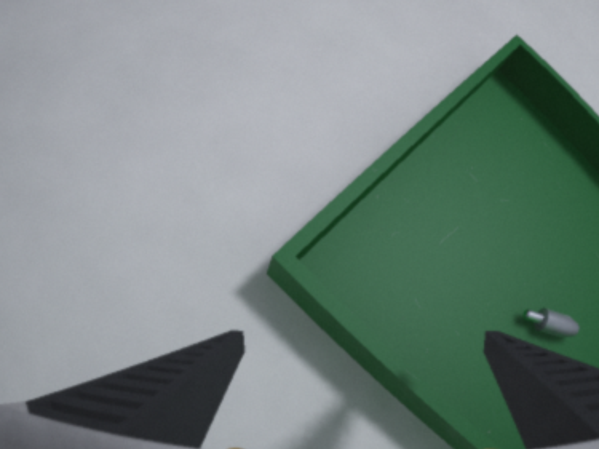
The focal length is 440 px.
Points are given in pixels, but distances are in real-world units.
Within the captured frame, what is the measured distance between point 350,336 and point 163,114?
0.140 m

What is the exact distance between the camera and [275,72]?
0.230 metres

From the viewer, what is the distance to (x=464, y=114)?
0.777 feet

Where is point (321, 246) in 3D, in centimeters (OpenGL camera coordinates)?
(1.0, -1.0, -19.8)

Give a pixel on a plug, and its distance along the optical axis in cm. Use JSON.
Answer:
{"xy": [551, 321], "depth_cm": 19.0}

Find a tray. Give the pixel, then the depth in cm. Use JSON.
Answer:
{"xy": [497, 251], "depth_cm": 21.1}

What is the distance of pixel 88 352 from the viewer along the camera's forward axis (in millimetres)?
170

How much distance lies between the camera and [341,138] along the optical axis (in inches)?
8.74

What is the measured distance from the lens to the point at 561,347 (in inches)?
7.81

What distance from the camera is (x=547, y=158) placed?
0.779 ft

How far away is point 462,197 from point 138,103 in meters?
0.175

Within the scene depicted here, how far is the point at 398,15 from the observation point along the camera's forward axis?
0.260 metres

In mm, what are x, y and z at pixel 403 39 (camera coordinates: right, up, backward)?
(63, 116, -253)

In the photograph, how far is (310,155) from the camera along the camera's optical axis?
0.216 meters
